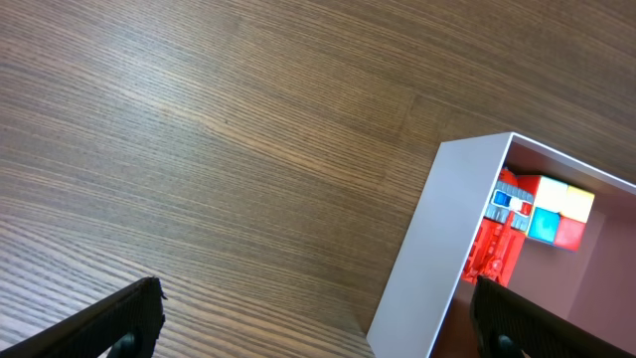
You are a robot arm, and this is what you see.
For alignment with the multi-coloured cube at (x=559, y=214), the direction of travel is right.
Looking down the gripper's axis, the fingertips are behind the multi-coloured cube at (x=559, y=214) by 14.1 centimetres.
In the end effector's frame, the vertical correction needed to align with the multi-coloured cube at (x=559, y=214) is 6.1 centimetres down.
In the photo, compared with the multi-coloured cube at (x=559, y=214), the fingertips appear lower.
